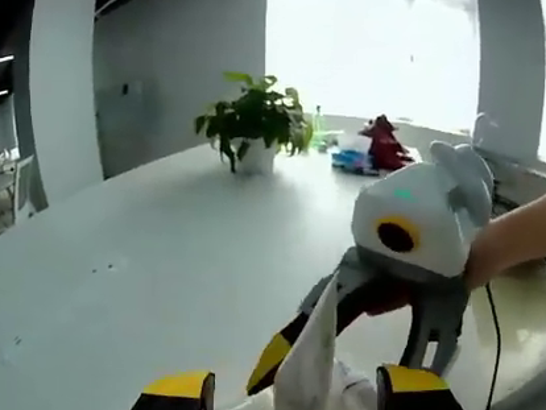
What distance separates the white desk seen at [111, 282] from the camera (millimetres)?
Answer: 397 millimetres.
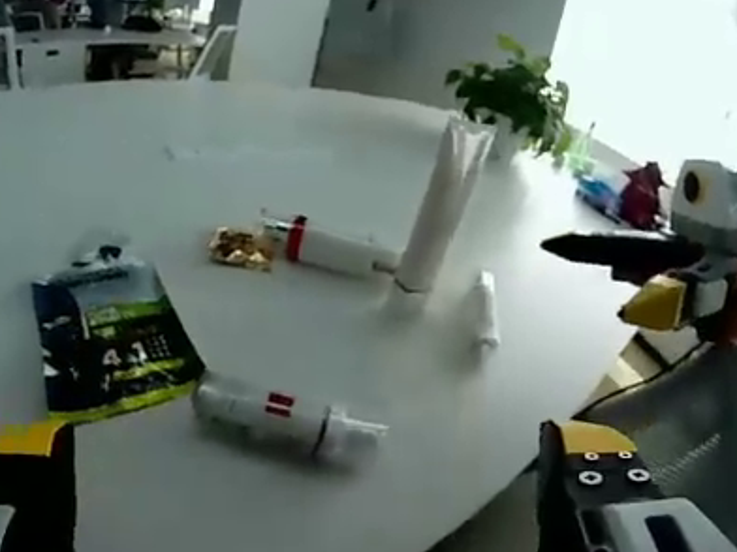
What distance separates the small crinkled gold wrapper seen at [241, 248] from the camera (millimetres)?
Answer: 385 millimetres.
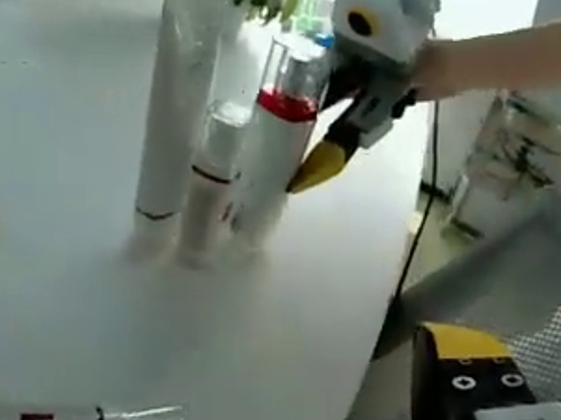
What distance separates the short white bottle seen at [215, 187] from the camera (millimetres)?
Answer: 247 millimetres.
